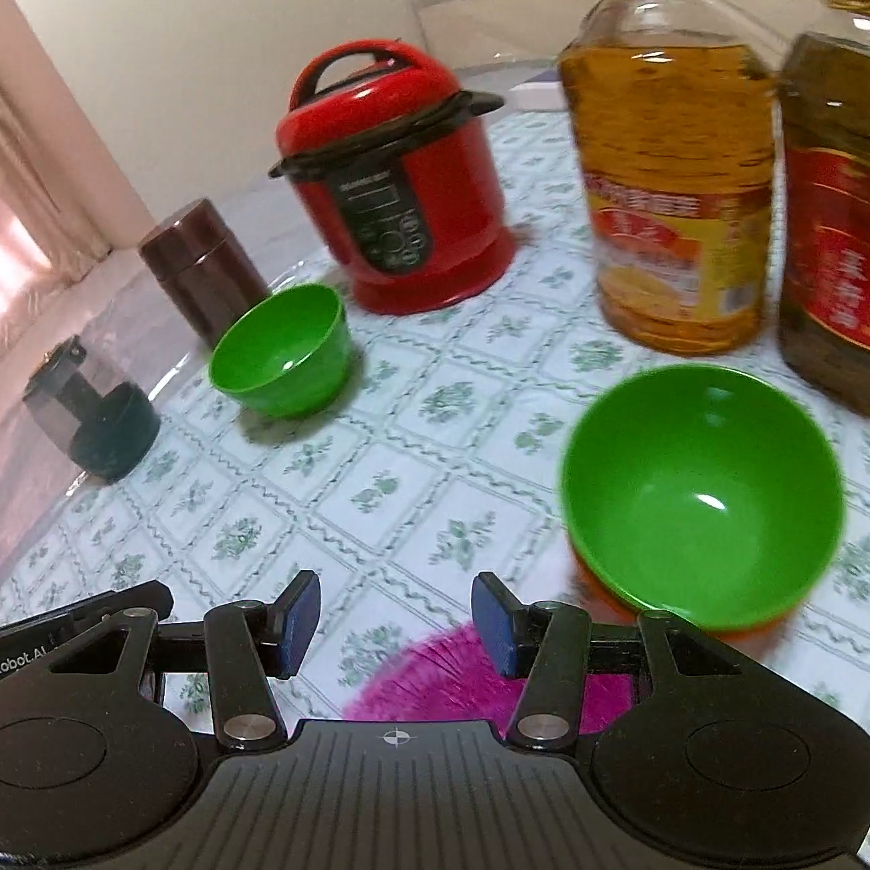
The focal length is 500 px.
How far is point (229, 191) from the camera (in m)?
1.198
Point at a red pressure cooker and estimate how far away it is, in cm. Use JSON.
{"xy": [397, 181], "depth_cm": 40.0}
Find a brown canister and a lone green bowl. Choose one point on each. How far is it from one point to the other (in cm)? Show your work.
Brown canister: pixel (200, 268), depth ≈ 53.7 cm
Lone green bowl: pixel (282, 350), depth ≈ 52.4 cm
Offset in the image plane ≈ 15.8 cm
Depth offset = 53.7 - 52.4 = 1.3 cm
Distance = √(offset in the image plane² + depth offset²) = √(15.8² + 1.3²) = 15.9 cm
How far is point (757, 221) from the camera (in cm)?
26.4
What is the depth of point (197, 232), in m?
0.514
